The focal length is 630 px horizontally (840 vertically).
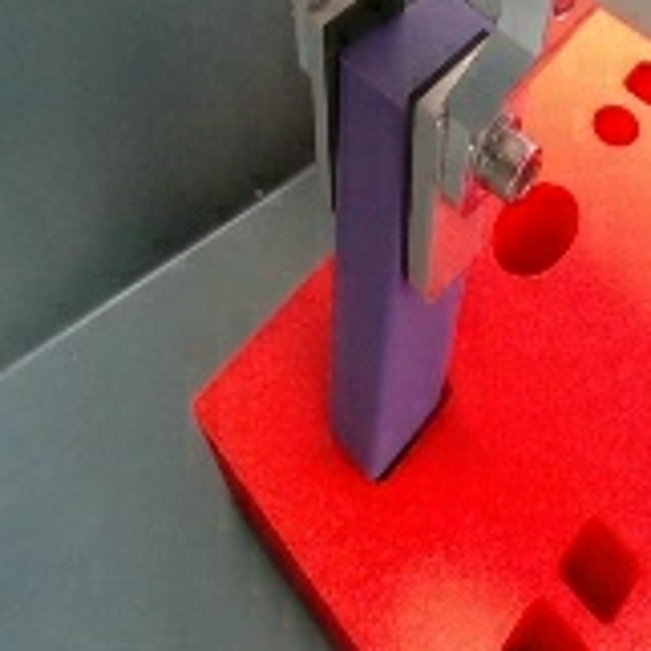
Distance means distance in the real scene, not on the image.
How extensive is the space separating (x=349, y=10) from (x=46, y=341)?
0.687 feet

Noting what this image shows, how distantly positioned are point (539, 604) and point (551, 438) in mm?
38

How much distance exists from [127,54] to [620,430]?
0.692 ft

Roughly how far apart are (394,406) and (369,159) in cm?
6.2

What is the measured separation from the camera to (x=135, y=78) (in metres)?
0.262

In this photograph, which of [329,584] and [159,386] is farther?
[159,386]

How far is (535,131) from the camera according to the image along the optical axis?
243 millimetres

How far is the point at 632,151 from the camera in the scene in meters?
0.233

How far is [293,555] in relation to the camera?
18.5 cm

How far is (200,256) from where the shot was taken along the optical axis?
30.0cm

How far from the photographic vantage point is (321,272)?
0.224 m

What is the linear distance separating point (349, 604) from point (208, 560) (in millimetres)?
80

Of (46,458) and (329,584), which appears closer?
(329,584)

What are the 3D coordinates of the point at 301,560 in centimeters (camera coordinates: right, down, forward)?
(-0.7, 5.1, 18.3)

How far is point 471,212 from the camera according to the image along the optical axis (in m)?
0.145

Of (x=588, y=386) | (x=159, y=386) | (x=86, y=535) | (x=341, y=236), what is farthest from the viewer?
(x=159, y=386)

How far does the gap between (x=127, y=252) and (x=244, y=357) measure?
103 mm

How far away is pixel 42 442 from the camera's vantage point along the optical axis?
26.7 cm

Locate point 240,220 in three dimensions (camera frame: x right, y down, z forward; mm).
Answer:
(-40, -38, 306)

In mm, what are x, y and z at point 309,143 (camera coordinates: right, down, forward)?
(-8, -67, 311)

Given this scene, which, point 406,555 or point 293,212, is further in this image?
point 293,212

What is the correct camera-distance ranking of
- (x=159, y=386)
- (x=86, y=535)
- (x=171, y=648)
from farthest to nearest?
(x=159, y=386) → (x=86, y=535) → (x=171, y=648)

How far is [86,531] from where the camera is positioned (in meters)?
0.248
